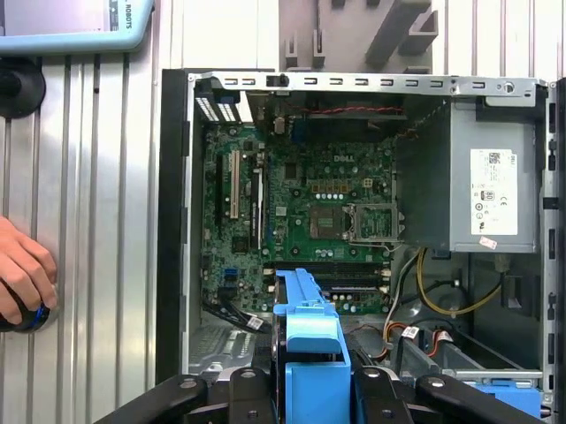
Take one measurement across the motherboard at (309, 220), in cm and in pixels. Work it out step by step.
Actual size ≈ 24.2 cm
Opposite edges: (204, 217), (397, 223)
Apparent size = √((397 - 204)² + (223 - 217)²) = 193 px
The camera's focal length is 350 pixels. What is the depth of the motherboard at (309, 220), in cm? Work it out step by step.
Distance from the camera = focal length × actual size / apparent size = 350 × 24.2 / 193 = 43.9 cm
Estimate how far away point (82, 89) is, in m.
0.478
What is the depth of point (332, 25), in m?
0.472
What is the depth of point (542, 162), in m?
0.308
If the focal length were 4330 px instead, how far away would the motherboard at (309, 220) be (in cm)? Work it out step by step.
Distance from the camera = focal length × actual size / apparent size = 4330 × 24.2 / 193 = 542.9 cm
